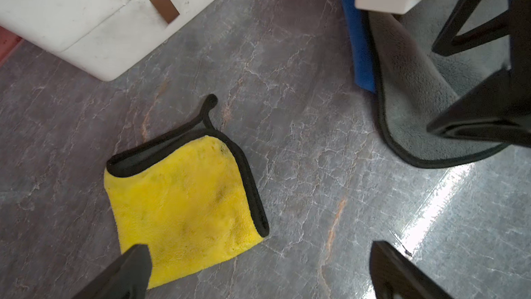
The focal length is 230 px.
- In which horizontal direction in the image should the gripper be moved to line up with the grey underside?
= right
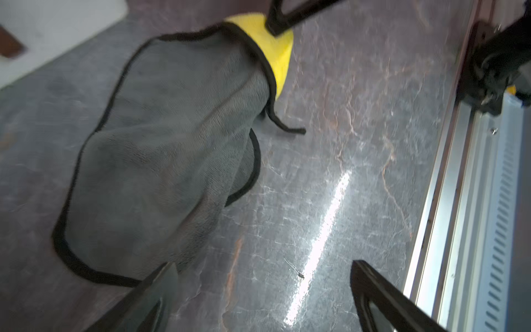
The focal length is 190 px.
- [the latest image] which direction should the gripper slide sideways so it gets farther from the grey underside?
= right
